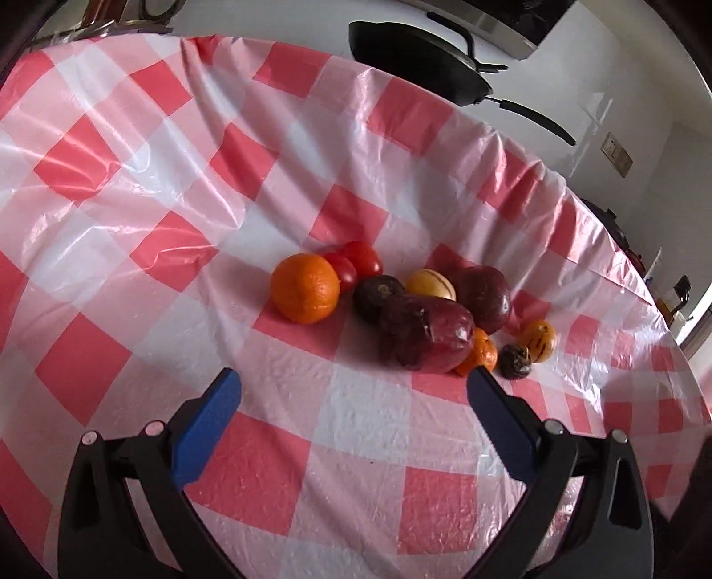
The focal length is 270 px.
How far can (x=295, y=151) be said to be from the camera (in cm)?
20.7

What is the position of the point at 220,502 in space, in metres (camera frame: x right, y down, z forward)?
(-0.061, 0.095, 0.087)

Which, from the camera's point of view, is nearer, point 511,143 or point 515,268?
point 511,143

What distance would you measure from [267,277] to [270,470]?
0.14m

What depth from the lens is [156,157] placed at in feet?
0.49

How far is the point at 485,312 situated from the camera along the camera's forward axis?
0.21m

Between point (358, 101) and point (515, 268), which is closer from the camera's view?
point (358, 101)

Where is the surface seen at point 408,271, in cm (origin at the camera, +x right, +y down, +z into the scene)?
(5.3, -2.2, 26.4)

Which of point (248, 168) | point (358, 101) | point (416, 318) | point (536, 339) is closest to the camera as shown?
point (416, 318)

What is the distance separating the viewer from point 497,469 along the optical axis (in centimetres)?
14.9

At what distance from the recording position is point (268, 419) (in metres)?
0.13

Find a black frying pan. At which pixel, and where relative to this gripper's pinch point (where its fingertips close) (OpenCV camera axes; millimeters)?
(418,62), offset (105, -419, 194)

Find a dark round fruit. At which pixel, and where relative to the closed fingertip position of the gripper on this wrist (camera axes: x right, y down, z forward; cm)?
(377, 295), offset (1.7, -3.3, 7.4)

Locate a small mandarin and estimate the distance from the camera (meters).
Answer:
[482,353], 0.192 meters

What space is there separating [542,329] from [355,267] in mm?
212

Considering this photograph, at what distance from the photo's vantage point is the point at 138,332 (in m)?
0.13

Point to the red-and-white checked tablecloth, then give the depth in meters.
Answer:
[364, 428], 0.146 meters

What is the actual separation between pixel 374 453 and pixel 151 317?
157mm

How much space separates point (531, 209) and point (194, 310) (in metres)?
0.29

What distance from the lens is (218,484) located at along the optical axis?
3.65 inches

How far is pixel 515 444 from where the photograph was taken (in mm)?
64
